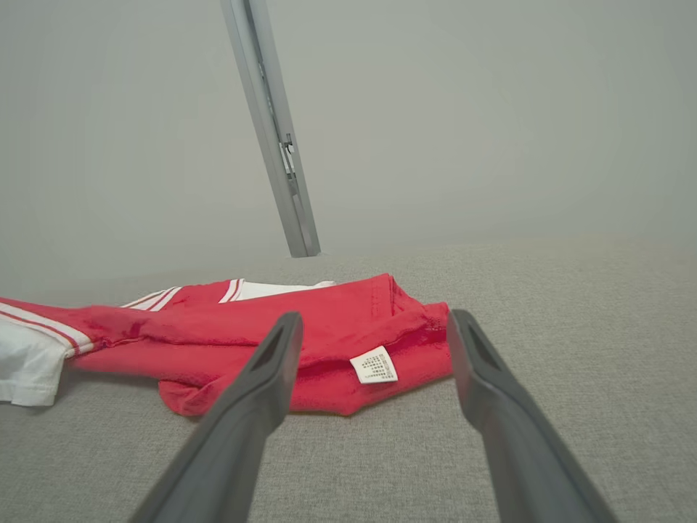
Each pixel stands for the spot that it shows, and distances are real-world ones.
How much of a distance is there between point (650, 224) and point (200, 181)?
35.59 inches

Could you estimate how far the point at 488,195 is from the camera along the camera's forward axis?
69.3cm

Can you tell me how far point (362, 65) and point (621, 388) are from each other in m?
0.627

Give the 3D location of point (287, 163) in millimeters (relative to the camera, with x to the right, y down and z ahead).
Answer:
(-123, -197, 746)

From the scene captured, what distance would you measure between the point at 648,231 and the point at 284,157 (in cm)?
73.0

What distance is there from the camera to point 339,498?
173 millimetres

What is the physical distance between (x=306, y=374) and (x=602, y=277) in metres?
0.293

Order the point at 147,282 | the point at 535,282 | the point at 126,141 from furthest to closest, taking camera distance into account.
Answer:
the point at 126,141
the point at 147,282
the point at 535,282

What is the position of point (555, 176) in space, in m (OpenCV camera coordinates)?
(0.386, -0.158, 0.656)

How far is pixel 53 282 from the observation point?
943 millimetres

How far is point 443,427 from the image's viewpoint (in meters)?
0.200

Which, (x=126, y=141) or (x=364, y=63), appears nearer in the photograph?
(x=364, y=63)

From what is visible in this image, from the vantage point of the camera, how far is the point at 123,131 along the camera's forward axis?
2.483ft

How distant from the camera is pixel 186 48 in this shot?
2.224 feet

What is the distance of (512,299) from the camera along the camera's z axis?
310 mm

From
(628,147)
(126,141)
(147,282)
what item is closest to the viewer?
(147,282)

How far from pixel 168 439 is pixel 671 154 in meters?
0.839

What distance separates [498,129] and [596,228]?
27.8cm

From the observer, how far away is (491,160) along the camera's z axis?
2.190 feet

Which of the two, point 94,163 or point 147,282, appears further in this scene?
point 94,163

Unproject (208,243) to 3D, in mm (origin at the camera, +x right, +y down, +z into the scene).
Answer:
(-316, -39, 836)

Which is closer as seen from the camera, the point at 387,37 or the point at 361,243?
the point at 387,37

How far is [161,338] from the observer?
0.284 m
